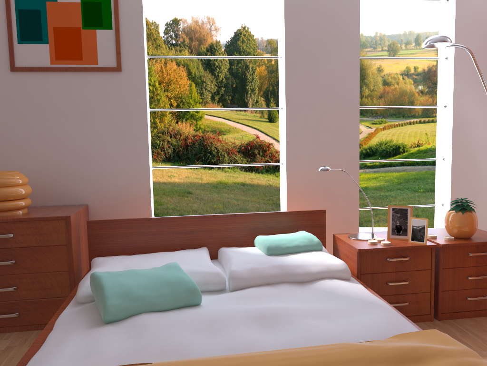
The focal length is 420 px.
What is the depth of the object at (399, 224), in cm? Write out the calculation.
Opposite edges: (400, 205), (400, 239)
Physical size ≈ 19.1 cm
Size in pixels = 239 - 205 = 34 px
Depth = focal length × physical size / size in pixels = 420 × 19.1 / 34 = 235.9 cm
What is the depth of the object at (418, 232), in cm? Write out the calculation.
Opposite edges: (418, 217), (418, 243)
Physical size ≈ 13.5 cm
Size in pixels = 243 - 217 = 26 px
Depth = focal length × physical size / size in pixels = 420 × 13.5 / 26 = 218.1 cm
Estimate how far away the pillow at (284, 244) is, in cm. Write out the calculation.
Opposite edges: (256, 246), (319, 239)
Physical size ≈ 35.6 cm
Size in pixels = √((319 - 256)² + (246 - 239)²) = 63 px
Depth = focal length × physical size / size in pixels = 420 × 35.6 / 63 = 237.3 cm
